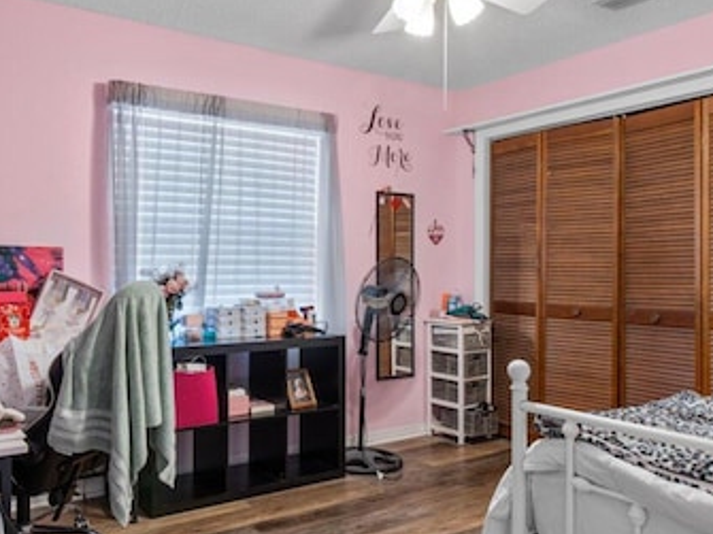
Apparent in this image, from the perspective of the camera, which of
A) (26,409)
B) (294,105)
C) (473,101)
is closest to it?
(26,409)

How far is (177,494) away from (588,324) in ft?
8.65

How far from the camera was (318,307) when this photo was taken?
405 cm

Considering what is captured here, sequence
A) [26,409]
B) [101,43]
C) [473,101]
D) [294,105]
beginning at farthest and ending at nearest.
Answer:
[473,101] > [294,105] > [101,43] > [26,409]

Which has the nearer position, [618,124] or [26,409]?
[26,409]

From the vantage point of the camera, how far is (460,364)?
434cm

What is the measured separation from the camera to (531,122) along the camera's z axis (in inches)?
174

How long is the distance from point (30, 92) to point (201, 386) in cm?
167

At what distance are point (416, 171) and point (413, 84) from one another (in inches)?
23.9

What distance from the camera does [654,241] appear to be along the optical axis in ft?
12.8

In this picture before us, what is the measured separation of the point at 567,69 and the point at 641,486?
3.25m

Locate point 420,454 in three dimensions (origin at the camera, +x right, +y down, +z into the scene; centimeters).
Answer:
(38, 119, 414)

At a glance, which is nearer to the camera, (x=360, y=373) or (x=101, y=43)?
(x=101, y=43)

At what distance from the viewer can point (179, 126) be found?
3.45 m

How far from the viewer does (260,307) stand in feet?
11.9

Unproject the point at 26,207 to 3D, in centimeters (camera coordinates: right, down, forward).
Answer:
(-161, -29, 296)

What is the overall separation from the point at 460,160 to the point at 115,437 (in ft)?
11.1

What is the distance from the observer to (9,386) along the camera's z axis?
2.28m

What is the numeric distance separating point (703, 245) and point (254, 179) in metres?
2.44

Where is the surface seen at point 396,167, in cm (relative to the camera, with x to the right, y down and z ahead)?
(25, -68, 451)

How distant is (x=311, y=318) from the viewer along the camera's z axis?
3936mm

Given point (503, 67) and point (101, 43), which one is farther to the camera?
point (503, 67)

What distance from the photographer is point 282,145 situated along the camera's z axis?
3908 mm
